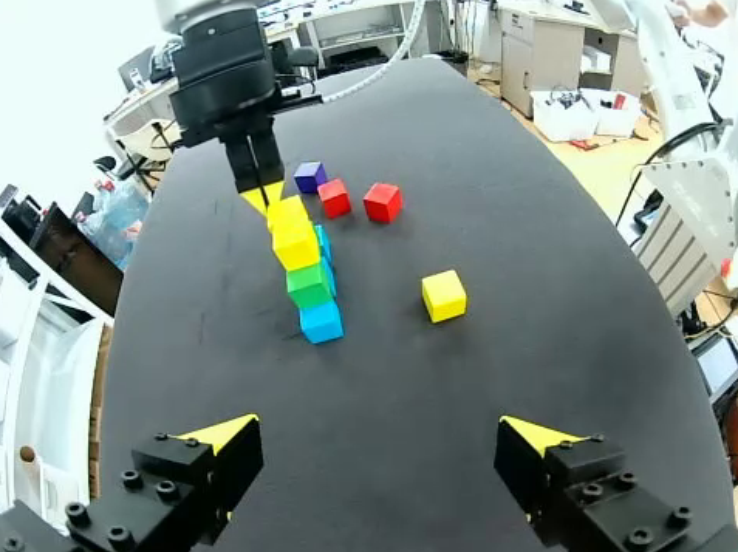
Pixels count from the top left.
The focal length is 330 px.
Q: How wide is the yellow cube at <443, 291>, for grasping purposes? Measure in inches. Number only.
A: 1.4
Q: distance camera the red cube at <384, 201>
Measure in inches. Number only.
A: 13.4
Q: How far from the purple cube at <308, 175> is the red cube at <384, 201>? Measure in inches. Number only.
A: 4.7
